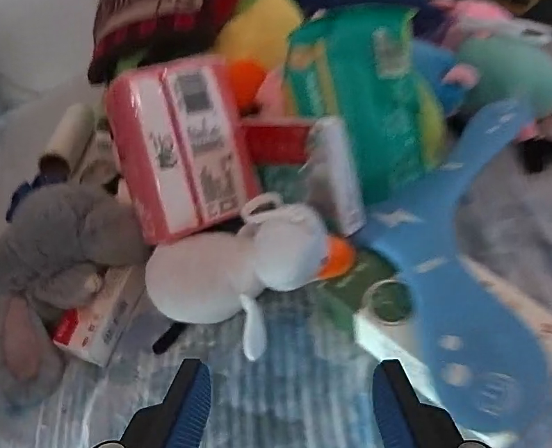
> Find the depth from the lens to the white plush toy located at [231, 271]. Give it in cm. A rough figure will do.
I'd say 25 centimetres.
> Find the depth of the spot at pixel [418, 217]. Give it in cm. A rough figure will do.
I'd say 25 centimetres.
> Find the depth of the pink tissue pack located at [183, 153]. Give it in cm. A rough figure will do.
I'd say 27 centimetres.
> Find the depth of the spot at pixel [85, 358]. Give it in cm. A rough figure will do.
I'd say 27 centimetres.
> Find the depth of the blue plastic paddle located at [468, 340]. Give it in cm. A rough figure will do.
I'd say 17 centimetres.
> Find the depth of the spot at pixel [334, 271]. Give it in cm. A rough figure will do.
I'd say 25 centimetres.
